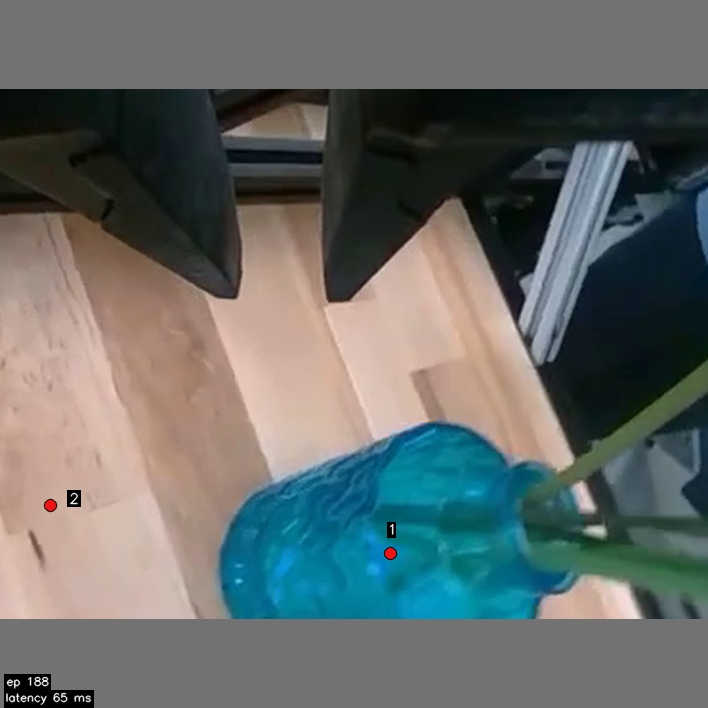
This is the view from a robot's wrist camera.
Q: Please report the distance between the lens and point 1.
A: 145 mm.
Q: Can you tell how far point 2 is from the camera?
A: 179 mm.
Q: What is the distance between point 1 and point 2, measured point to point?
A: 105 mm.
